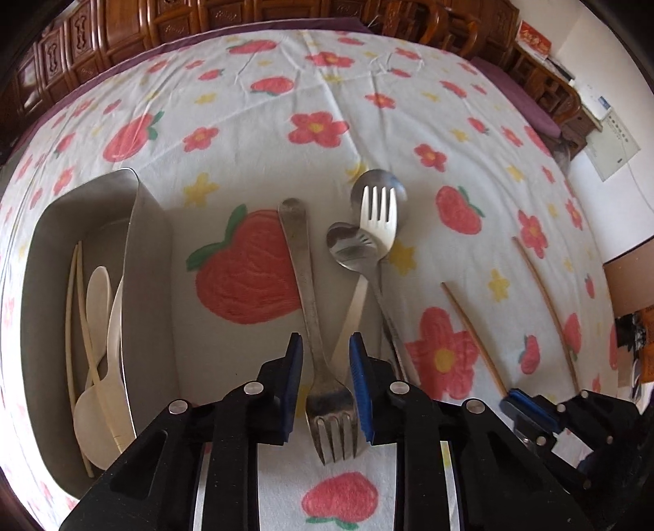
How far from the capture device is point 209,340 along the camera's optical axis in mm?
137

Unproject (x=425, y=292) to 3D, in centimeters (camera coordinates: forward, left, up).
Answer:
(16.2, -6.7, -1.0)

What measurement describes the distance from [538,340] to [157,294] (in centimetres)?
29.7

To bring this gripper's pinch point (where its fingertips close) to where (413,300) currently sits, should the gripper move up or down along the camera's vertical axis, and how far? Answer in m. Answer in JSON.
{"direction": "up", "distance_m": 0.020}

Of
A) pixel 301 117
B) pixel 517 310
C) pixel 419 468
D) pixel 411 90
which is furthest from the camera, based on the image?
pixel 411 90

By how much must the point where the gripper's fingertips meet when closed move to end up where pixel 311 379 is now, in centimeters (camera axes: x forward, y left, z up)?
(0.7, 0.8, -2.4)

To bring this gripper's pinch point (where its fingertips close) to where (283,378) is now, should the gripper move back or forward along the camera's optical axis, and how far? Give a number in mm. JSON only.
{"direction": "back", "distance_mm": 44}

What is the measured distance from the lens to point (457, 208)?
189mm

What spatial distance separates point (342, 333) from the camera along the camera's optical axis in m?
0.146

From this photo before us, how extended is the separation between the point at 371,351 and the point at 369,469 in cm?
7.9

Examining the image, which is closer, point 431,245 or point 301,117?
point 431,245

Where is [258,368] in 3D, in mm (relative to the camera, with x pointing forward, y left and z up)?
(136, 40, -53)

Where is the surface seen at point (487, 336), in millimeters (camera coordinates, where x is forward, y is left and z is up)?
(157, -120, -44)

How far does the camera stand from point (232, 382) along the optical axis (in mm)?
132

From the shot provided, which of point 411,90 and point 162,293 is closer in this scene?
point 162,293

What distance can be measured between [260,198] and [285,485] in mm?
194

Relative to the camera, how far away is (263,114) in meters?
0.199

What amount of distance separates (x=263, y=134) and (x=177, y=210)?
0.100m

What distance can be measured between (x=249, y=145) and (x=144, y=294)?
0.147 metres

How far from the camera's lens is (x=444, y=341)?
153mm

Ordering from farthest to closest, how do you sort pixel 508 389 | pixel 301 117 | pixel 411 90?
pixel 411 90 > pixel 301 117 > pixel 508 389

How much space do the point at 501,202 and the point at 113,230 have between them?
356 mm

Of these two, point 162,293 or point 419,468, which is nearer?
point 419,468

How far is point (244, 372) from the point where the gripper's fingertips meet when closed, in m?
0.052

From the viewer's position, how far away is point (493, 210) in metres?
0.196

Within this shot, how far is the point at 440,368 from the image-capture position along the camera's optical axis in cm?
14.7

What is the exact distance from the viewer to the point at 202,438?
0.061 m
